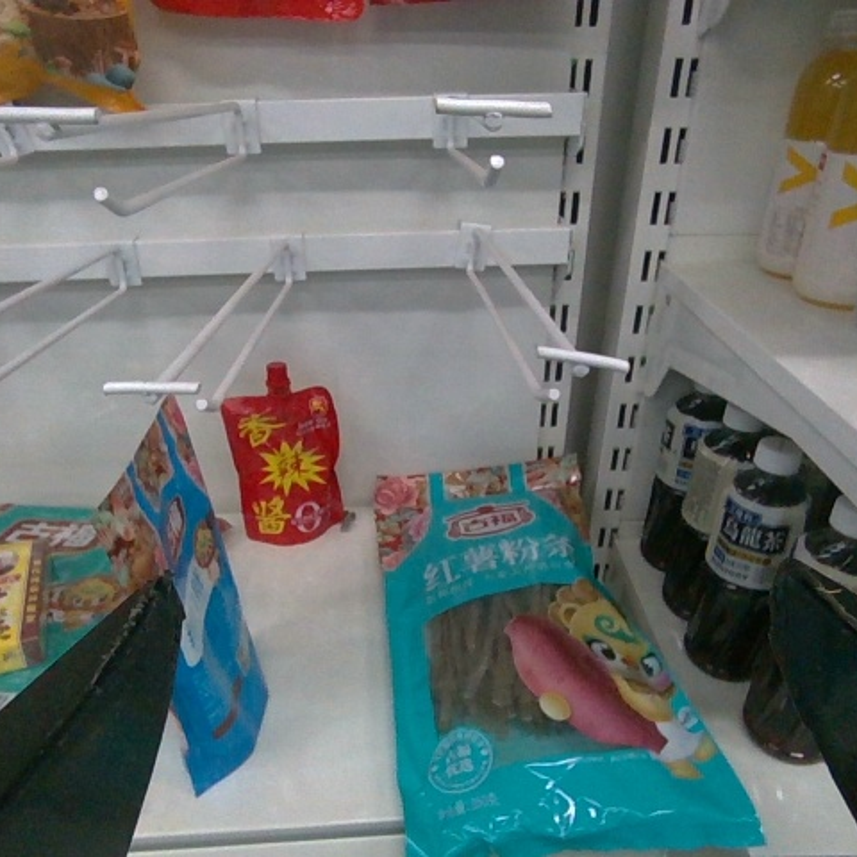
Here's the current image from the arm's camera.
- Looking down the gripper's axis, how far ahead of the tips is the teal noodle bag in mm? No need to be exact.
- Something like 264mm.
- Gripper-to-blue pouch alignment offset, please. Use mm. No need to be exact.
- Move the gripper 129mm to the left and 245mm down.
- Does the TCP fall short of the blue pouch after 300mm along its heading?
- No
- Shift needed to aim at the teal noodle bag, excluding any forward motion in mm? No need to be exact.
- 87mm to the right and 297mm down to line up with the teal noodle bag.
